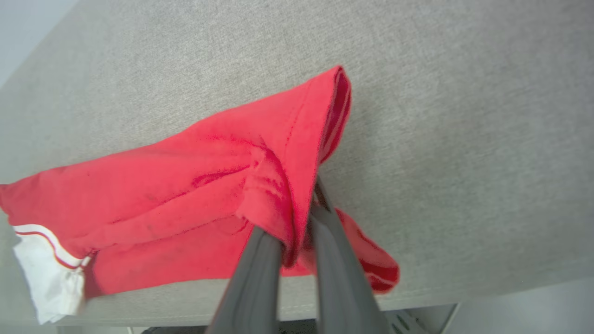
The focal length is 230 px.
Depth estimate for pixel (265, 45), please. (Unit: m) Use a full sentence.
Along the camera's viewing axis, pixel (265, 45) is 0.177 metres out.

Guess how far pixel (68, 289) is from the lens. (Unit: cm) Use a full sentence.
Pixel (68, 289) has a depth from the camera of 23.1 centimetres.

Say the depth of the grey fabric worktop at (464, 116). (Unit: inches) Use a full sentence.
Measured from the camera, the grey fabric worktop at (464, 116) is 5.2 inches away.

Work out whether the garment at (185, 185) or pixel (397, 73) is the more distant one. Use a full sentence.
In terms of distance to the camera, between the garment at (185, 185) and pixel (397, 73) the larger belongs to the garment at (185, 185).

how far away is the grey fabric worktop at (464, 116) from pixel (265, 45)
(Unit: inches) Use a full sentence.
The Euclidean distance from pixel (265, 45) to the grey fabric worktop at (464, 116) measures 5.8 inches.

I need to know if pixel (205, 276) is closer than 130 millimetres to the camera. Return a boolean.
false

